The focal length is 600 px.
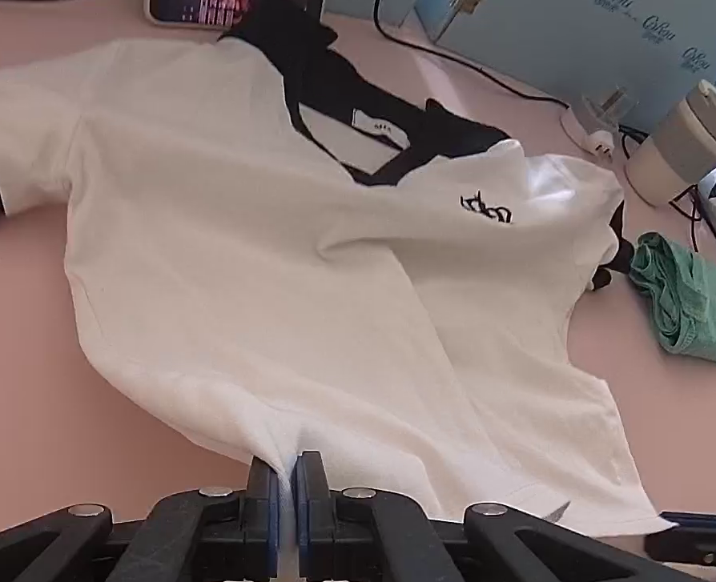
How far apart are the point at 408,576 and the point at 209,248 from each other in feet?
0.77

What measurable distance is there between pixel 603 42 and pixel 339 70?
0.34 metres

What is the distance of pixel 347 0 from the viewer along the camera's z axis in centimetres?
50.1

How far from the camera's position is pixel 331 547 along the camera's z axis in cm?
9.6

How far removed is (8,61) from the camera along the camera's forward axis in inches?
12.33

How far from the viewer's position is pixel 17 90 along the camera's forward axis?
0.854 feet

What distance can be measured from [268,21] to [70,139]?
0.665 ft

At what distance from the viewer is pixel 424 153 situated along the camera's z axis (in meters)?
0.44

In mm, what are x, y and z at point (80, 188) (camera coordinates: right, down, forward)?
(-131, -51, 262)

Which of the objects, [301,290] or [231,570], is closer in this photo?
[231,570]

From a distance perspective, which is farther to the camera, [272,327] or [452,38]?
[452,38]

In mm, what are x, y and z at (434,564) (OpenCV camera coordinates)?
(11, 38, 77)

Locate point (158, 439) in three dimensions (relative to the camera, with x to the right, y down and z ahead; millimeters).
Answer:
(-85, 64, 243)

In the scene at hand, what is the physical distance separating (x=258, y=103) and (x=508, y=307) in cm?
20.6

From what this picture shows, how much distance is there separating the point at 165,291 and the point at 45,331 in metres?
0.06

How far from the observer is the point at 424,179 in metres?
0.40

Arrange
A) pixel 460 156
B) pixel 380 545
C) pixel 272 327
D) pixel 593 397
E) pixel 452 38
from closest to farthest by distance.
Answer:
pixel 380 545
pixel 272 327
pixel 593 397
pixel 460 156
pixel 452 38

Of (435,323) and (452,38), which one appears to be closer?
(435,323)

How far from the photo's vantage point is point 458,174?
1.333ft

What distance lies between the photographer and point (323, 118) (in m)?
0.41

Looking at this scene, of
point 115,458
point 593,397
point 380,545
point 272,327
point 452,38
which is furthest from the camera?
point 452,38

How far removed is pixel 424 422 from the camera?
0.27 metres

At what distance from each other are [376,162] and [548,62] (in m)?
0.33
